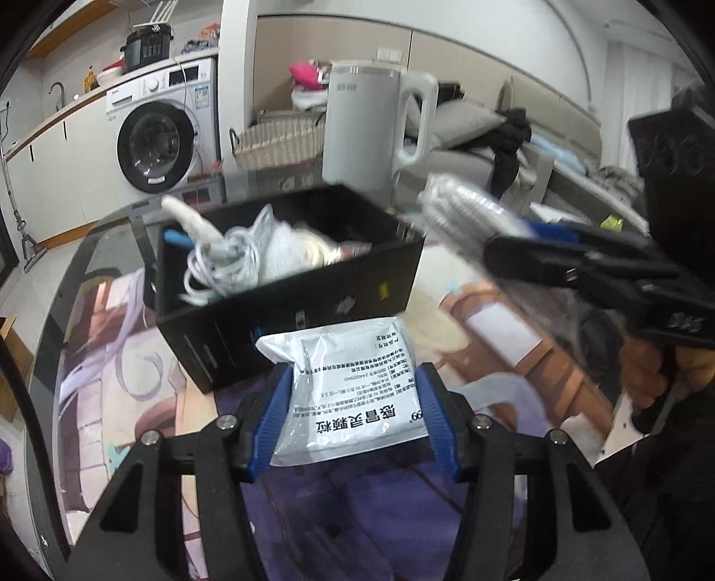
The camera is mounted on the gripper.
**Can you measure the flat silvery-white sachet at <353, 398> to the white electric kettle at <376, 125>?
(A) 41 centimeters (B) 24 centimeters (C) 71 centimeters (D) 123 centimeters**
A

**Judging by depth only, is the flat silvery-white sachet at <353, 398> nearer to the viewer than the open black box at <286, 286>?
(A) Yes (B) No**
A

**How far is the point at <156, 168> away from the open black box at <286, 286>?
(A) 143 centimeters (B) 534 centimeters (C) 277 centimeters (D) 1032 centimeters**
A

